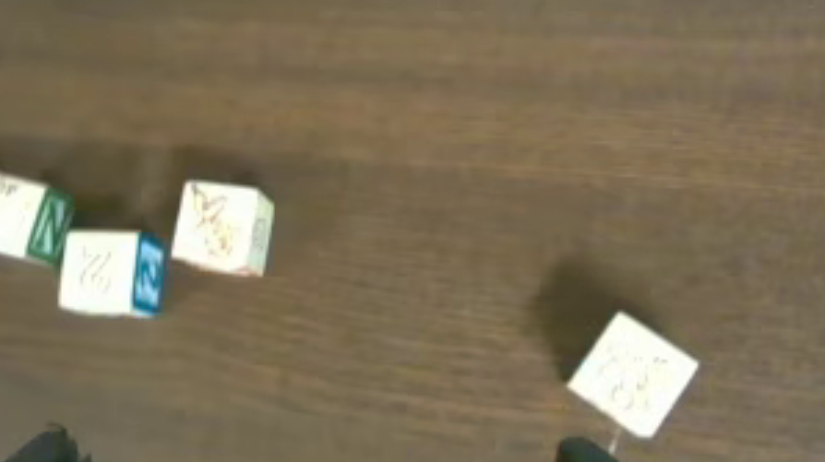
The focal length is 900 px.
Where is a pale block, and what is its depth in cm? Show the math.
Location: (635, 374)
Endpoints: (608, 413), (660, 338)
Span in pixels = sqrt((660 - 608)**2 + (413 - 338)**2) = 91 px
Actual span ~ 3.1 cm
Distance from the camera = focal length * actual span / span in pixels = 900 * 3.1 / 91 = 30.7 cm
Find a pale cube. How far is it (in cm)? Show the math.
Location: (222, 211)
Endpoints: (217, 268), (230, 186)
Span in pixels = sqrt((230 - 217)**2 + (268 - 186)**2) = 83 px
Actual span ~ 3.2 cm
Distance from the camera = focal length * actual span / span in pixels = 900 * 3.2 / 83 = 34.7 cm
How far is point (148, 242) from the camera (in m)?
0.36
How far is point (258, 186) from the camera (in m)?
0.38
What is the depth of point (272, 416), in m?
0.35
